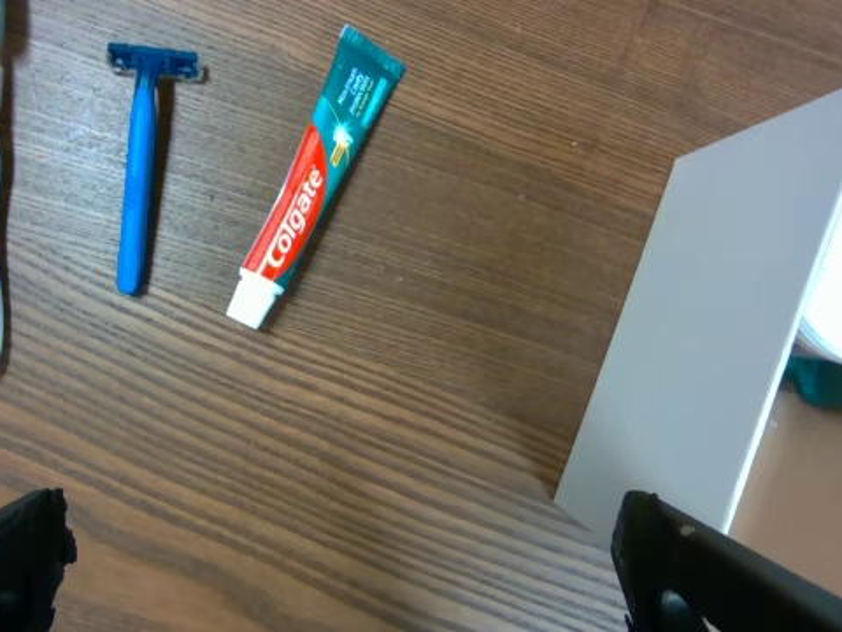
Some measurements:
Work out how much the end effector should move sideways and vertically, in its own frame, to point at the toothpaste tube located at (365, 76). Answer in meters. Move 0.010m to the right and 0.057m up.
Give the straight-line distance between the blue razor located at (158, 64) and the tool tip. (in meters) Close to 0.233m.
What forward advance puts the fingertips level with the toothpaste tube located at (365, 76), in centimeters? About 21.4cm along the axis.
